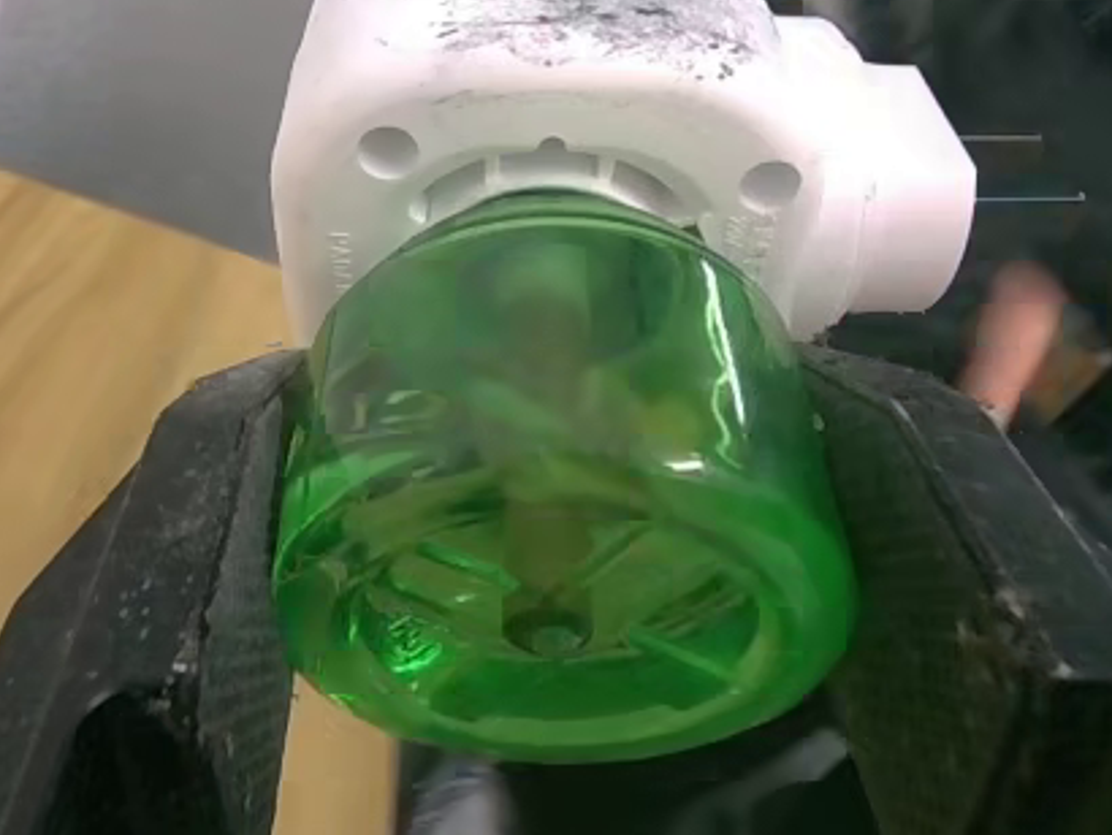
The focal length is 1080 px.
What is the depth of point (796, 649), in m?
0.077
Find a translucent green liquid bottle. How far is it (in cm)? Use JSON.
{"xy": [557, 443], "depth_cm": 6.9}
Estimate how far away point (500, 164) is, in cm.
9.4
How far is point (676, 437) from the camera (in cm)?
7.1
